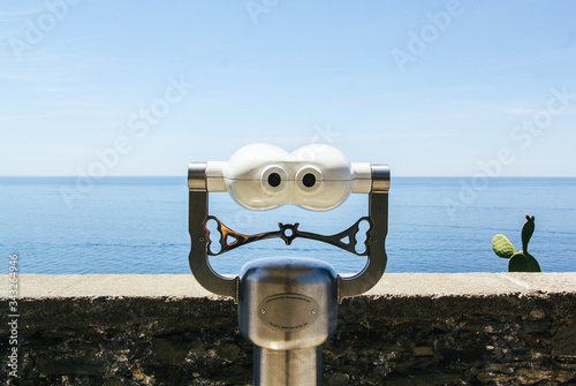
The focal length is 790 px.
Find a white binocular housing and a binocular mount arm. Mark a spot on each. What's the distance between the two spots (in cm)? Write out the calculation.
White binocular housing: pixel (288, 176), depth ~ 148.4 cm
Binocular mount arm: pixel (287, 236), depth ~ 159.3 cm
Offset across the image ~ 11.9 cm
Depth offset = 159.3 - 148.4 = 10.9 cm
Total distance = sqrt(offset across the image**2 + depth offset**2) = sqrt(11.9**2 + 10.9**2) = 16.1 cm
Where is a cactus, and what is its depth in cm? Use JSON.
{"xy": [512, 252], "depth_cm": 295.3}
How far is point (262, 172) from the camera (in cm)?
147.2
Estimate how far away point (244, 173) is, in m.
1.480
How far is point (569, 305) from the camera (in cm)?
197.4
